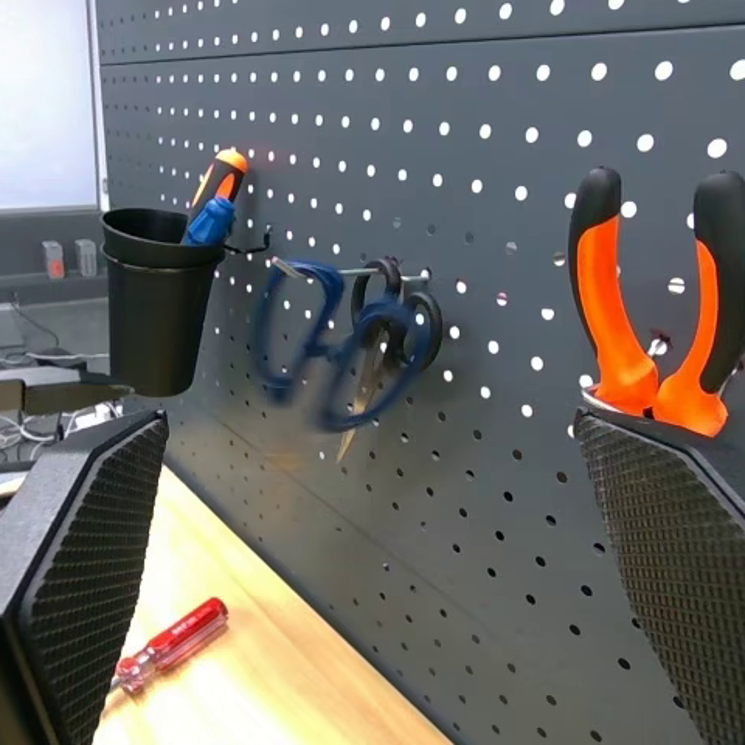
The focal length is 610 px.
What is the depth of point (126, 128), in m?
0.575
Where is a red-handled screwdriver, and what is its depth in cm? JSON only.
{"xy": [194, 632], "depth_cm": 41.7}
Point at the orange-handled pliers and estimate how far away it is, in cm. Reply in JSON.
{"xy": [686, 402], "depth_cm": 20.0}
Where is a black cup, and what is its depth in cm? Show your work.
Pixel: (159, 275)
Edges: (109, 302), (207, 302)
Span in pixels = 207 − 109 = 98 px
Physical span ≈ 6.7 cm
Distance from the camera = focal length × physical span ÷ span in pixels = 610 × 6.7 ÷ 98 = 41.7 cm
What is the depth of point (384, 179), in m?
0.322
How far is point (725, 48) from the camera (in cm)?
19.6
